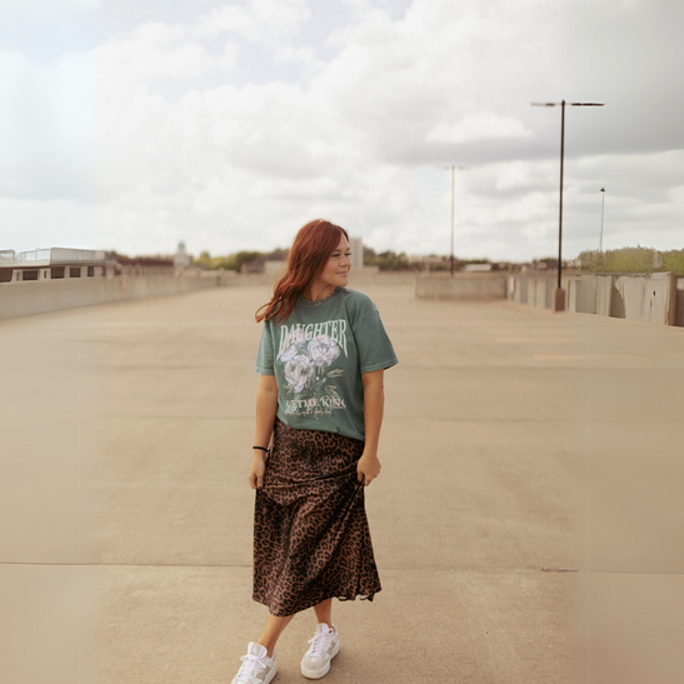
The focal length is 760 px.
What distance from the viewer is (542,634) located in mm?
2818

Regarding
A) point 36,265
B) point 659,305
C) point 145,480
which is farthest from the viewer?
point 145,480

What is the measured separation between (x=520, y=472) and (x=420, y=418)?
81.5 inches

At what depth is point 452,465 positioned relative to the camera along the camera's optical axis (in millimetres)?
5383

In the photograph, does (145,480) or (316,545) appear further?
(145,480)

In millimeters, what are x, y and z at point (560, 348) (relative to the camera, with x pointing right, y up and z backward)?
(3792, -108, -13178)

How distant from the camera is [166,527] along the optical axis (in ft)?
13.1

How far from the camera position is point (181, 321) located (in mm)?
19071

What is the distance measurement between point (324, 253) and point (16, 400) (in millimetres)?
6016

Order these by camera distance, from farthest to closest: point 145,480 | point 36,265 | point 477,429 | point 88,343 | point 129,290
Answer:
1. point 129,290
2. point 88,343
3. point 477,429
4. point 145,480
5. point 36,265

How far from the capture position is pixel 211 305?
28.7m

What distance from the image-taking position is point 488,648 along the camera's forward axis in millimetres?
2715

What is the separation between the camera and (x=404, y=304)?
30.8 meters

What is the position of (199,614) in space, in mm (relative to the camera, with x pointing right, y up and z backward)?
(-562, -1075, -2990)

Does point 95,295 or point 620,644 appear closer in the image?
point 620,644

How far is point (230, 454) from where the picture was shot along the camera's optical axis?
567 centimetres

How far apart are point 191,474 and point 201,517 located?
0.95 meters

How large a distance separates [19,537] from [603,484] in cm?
308

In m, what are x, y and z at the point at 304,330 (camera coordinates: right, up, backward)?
(-0.12, 0.04, -2.43)

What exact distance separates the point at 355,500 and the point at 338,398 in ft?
1.19

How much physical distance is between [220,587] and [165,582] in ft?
0.83

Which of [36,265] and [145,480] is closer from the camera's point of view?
[36,265]

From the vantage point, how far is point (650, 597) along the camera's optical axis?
10.2 ft
